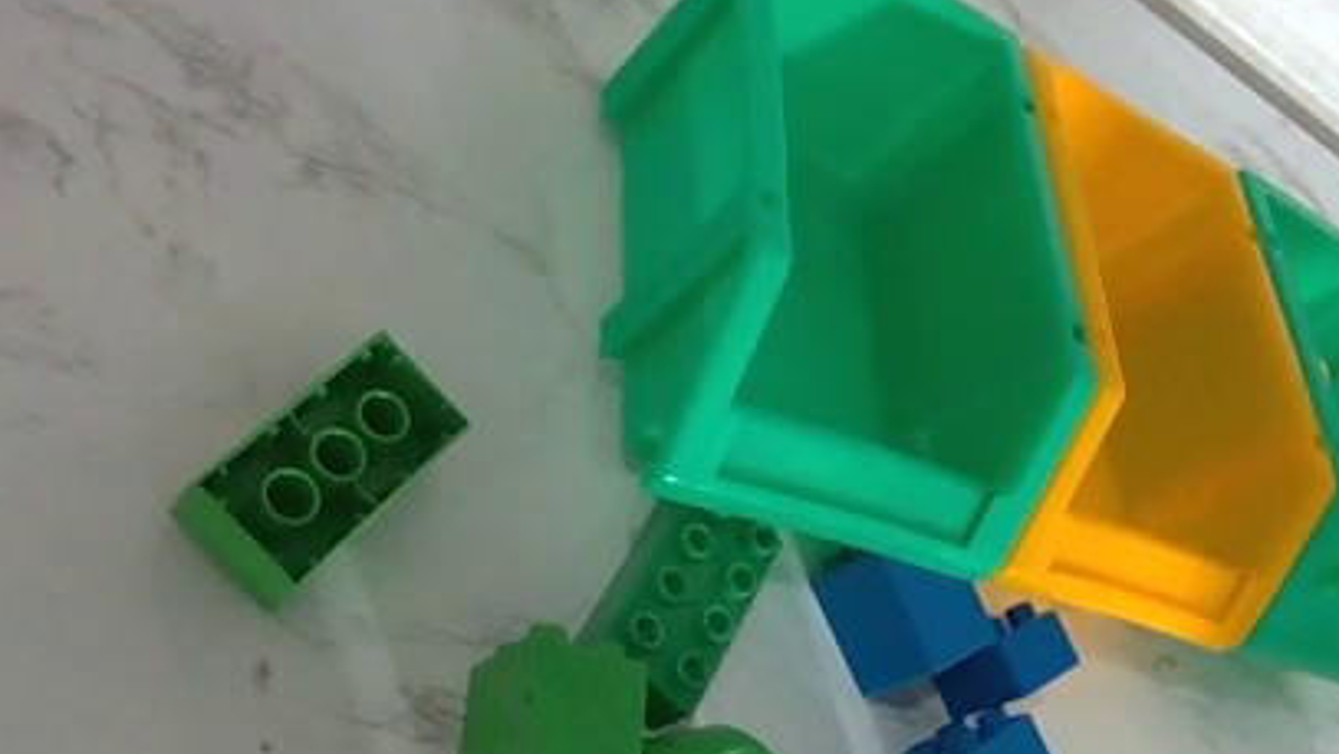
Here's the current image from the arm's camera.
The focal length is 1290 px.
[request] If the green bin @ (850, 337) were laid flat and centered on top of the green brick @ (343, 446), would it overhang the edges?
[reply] Yes.
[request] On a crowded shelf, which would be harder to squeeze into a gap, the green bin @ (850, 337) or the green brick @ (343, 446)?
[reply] The green bin.
